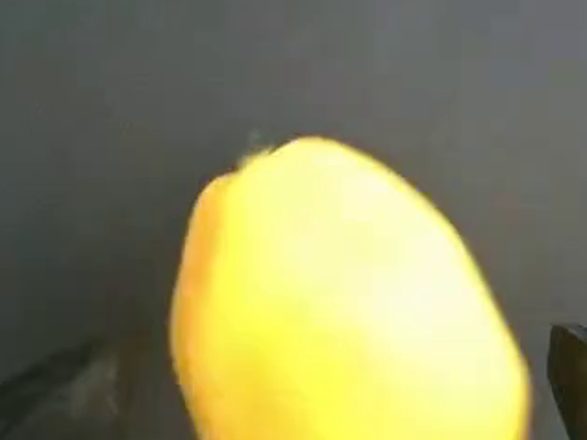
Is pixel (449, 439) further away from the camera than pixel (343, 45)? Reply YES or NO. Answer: NO
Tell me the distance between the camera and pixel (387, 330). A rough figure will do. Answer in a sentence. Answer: The camera is separated from pixel (387, 330) by 8 centimetres.
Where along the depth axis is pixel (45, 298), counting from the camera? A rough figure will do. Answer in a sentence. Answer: The distance from the camera to pixel (45, 298) comes out to 12 centimetres.
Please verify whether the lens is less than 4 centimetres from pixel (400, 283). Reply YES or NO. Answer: NO
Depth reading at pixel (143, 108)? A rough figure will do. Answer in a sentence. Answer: Seen from the camera, pixel (143, 108) lies at a depth of 12 centimetres.
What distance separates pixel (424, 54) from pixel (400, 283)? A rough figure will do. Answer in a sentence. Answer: Pixel (424, 54) and pixel (400, 283) are 6 centimetres apart.
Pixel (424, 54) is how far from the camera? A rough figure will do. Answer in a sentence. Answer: The distance between the lens and pixel (424, 54) is 12 centimetres.
